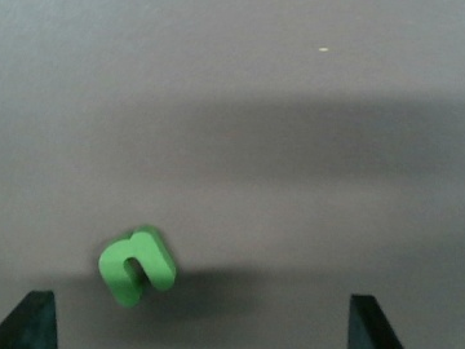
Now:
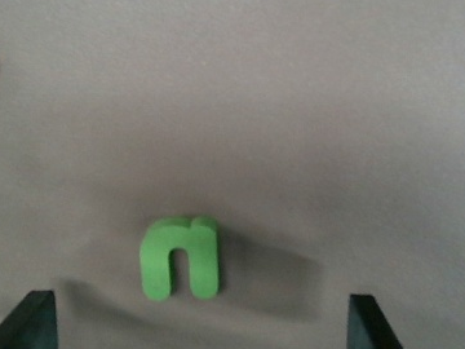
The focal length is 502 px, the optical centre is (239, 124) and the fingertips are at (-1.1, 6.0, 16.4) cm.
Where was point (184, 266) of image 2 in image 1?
[140, 271]
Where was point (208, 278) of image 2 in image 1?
[164, 274]
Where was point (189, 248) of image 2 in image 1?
[137, 255]
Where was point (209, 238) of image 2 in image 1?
[149, 240]
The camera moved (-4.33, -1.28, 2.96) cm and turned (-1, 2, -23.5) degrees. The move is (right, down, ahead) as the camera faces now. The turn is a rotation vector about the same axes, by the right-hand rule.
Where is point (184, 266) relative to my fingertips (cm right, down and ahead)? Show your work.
In image 1: (140, 271)
Lens distortion: small
Corrected for the turn = (140, 271) rotated by (1, -2, 23.5) degrees = (73, 208)
Disparity in x = 73 - 184 = -111 px
Pixels from centre = 73 - 239 = -166 px
Depth = (focal length * move right - pixels from centre * move ahead) / disparity = (502 * (-4.33) - (-166) * 2.96) / (-111) = (-2173.66 - (-491.36)) / (-111) = -1682.3 / (-111) = 15.2 cm
Right of the camera = (x - centre x) * depth / focal length = (184 - 239) * 15.2 / 502 = -1.7 cm
Down from the camera = (y - centre y) * depth / focal length = (266 - 124) * 15.2 / 502 = 4.3 cm
From the fingertips = (right, down, depth) - fingertips = (-1.7, 4.3, 15.2) - (-1.1, 6.0, 16.4) = (-0.6, -1.7, -1.2) cm
Would closing now pinch that exact spot? no
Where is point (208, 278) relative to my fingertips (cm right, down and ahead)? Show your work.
In image 1: (164, 274)
Lens distortion: small
Corrected for the turn = (164, 274) rotated by (1, -2, 23.5) degrees = (95, 220)
Disparity in x = 95 - 208 = -113 px
Pixels from centre = 95 - 239 = -144 px
Depth = (focal length * move right - pixels from centre * move ahead) / disparity = (502 * (-4.33) - (-144) * 2.96) / (-113) = (-2173.66 - (-426.24)) / (-113) = -1747.42 / (-113) = 15.5 cm
Right of the camera = (x - centre x) * depth / focal length = (208 - 239) * 15.5 / 502 = -1.0 cm
Down from the camera = (y - centre y) * depth / focal length = (278 - 124) * 15.5 / 502 = 4.8 cm
From the fingertips = (right, down, depth) - fingertips = (-1.0, 4.8, 15.5) - (-1.1, 6.0, 16.4) = (0.1, -1.2, -0.9) cm
Would closing now pinch that exact spot? maybe
